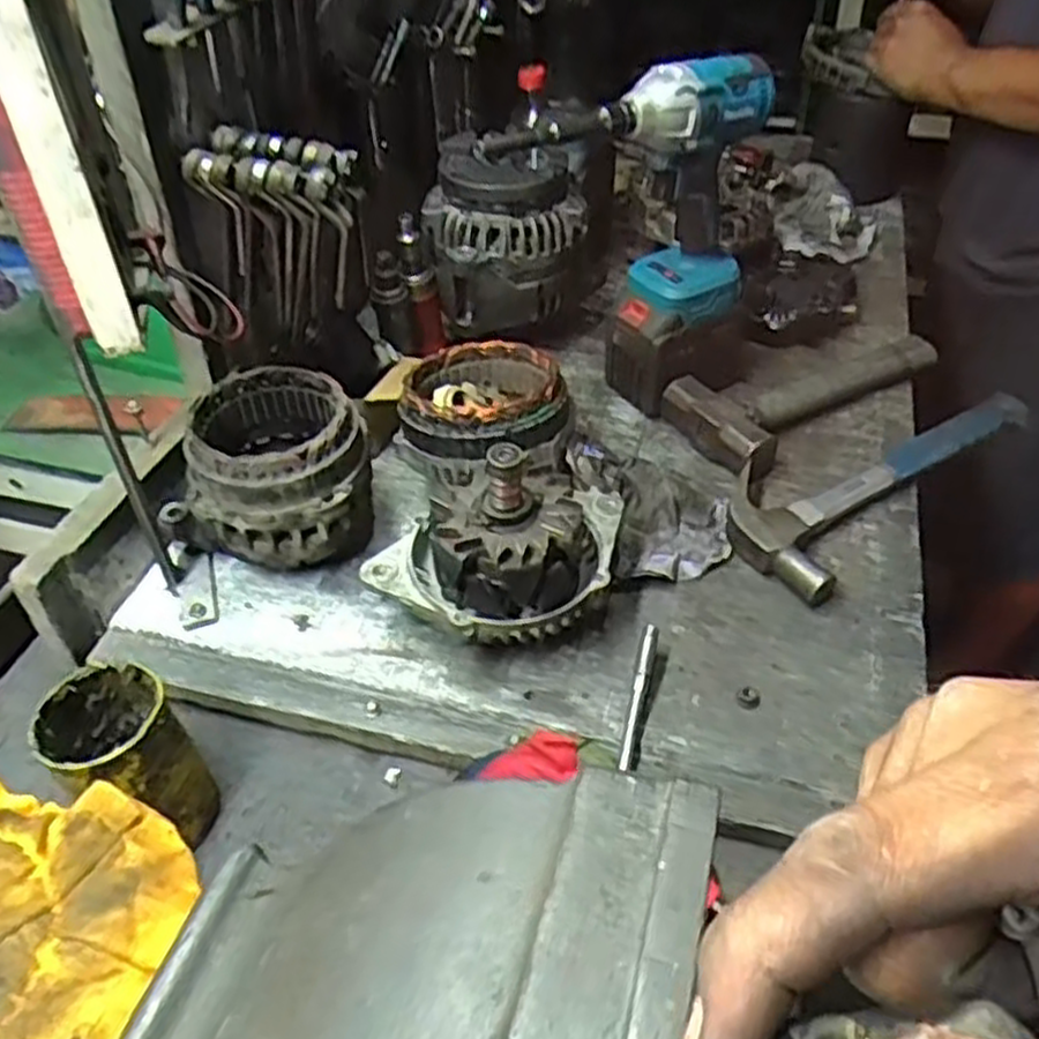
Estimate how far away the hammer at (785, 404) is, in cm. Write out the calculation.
Edges: (660, 411), (937, 360)
Physical size parallel to the image plane ≈ 26.2 cm
Apparent size = √((937 - 660)² + (411 - 360)²) = 282 px
Focal length ≈ 890 px
Depth = focal length × physical size / apparent size = 890 × 26.2 / 282 = 82.7 cm
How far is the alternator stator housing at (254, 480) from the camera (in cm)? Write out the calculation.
Edges: (158, 517), (375, 517)
Physical size parallel to the image plane ≈ 16.5 cm
Apparent size = 375 - 158 = 217 px
Depth = focal length × physical size / apparent size = 890 × 16.5 / 217 = 67.7 cm
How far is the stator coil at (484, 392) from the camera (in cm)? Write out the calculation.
Edges: (398, 401), (570, 401)
Physical size parallel to the image plane ≈ 13.6 cm
Apparent size = 570 - 398 = 172 px
Depth = focal length × physical size / apparent size = 890 × 13.6 / 172 = 70.4 cm
